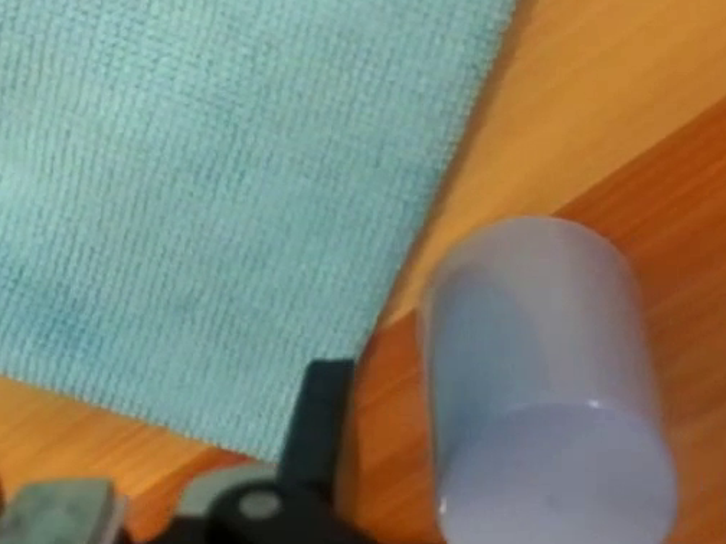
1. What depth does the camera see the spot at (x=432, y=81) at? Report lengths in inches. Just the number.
7.8
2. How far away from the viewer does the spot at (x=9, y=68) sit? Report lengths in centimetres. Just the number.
20.8
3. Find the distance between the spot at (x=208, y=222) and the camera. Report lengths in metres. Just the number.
0.214
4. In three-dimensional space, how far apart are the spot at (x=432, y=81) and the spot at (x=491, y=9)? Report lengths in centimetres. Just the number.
1.7
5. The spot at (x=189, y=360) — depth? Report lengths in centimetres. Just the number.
22.5
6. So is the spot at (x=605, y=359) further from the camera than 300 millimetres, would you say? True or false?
false
